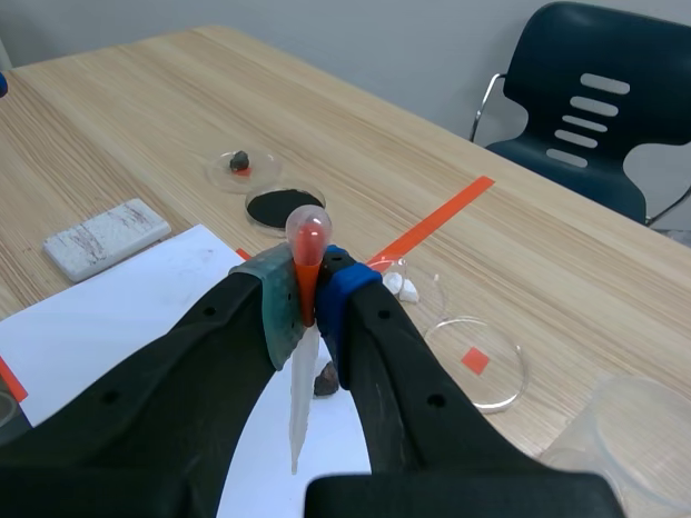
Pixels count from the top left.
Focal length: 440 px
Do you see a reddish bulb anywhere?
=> yes
